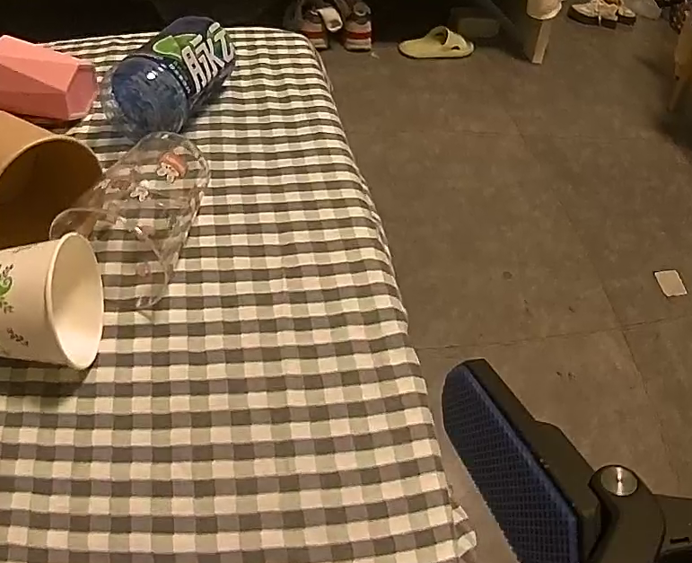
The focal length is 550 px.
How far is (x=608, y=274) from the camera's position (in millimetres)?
1092

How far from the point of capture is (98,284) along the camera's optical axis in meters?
0.292

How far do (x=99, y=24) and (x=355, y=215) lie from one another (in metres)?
1.501

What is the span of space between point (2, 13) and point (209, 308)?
169.6cm

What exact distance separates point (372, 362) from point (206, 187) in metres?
0.171

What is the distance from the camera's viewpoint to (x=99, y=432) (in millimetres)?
255

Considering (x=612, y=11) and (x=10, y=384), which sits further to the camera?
(x=612, y=11)

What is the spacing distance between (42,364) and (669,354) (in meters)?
1.094

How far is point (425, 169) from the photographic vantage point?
1.224 m

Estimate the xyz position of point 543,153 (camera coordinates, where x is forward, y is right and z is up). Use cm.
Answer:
(132.4, 51.4, 30.0)

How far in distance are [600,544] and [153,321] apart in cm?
27.6

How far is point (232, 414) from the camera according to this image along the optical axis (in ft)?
0.903

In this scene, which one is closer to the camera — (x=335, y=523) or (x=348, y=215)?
(x=335, y=523)

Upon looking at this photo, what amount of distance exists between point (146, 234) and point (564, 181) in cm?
116.6

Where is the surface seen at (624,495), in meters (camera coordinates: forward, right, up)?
(0.076, 0.046, -0.035)

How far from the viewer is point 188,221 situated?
342 millimetres

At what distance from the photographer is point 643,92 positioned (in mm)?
1650

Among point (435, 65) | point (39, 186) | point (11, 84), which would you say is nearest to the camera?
point (39, 186)

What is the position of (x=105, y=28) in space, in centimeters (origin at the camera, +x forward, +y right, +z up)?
(144.2, -71.5, 77.0)

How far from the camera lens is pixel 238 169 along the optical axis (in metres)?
0.390

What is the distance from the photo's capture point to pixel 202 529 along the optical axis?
0.773 ft

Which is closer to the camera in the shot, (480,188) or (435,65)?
(480,188)

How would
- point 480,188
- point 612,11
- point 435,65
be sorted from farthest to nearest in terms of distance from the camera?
point 612,11 > point 435,65 > point 480,188
